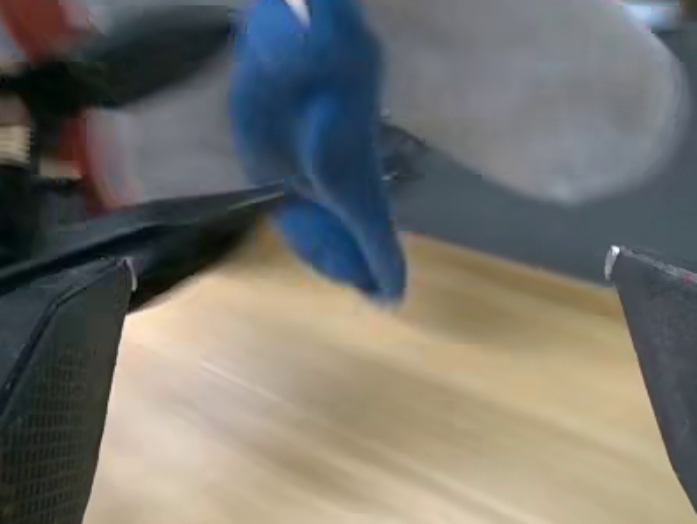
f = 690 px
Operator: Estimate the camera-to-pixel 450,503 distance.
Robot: Around 32 cm.
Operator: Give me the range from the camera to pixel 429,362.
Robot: Around 35 cm.
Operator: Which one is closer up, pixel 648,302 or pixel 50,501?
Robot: Pixel 50,501.
